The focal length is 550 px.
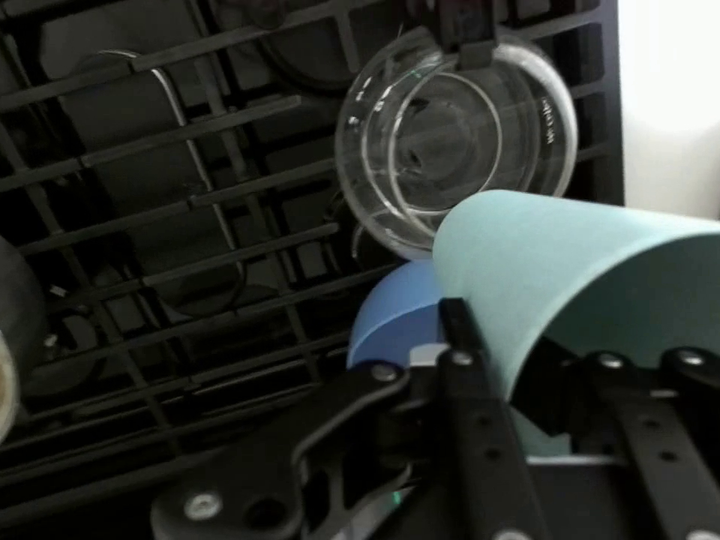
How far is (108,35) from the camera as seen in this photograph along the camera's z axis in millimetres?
388

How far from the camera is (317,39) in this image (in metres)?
0.395

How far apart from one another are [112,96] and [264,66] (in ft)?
0.368

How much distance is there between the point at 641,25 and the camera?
16.54 inches

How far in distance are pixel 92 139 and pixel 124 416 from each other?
25.6 cm

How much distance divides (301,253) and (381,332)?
127 mm

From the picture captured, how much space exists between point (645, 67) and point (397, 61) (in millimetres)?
217

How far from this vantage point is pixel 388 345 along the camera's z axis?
380 millimetres

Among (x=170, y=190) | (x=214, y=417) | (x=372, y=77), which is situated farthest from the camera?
(x=214, y=417)

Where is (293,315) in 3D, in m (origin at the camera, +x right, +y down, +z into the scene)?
(-0.058, 0.040, 0.481)

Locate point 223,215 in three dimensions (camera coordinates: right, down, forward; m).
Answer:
(-0.110, -0.044, 0.445)

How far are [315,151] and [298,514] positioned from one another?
0.370 meters

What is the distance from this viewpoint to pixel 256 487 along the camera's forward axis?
3.45 inches

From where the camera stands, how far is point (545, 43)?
0.412 meters

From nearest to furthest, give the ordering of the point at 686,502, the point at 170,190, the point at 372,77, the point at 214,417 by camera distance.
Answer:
the point at 686,502
the point at 372,77
the point at 170,190
the point at 214,417

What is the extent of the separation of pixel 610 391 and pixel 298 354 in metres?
0.414

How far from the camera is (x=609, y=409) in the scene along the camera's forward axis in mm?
100

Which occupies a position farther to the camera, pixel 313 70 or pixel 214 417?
pixel 214 417

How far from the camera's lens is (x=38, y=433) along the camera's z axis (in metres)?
0.519

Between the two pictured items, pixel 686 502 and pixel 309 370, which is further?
pixel 309 370

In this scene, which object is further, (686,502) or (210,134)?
(210,134)

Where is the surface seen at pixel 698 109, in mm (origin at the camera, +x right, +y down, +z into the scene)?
(280, -133, 447)

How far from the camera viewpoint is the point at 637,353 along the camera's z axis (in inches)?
7.86
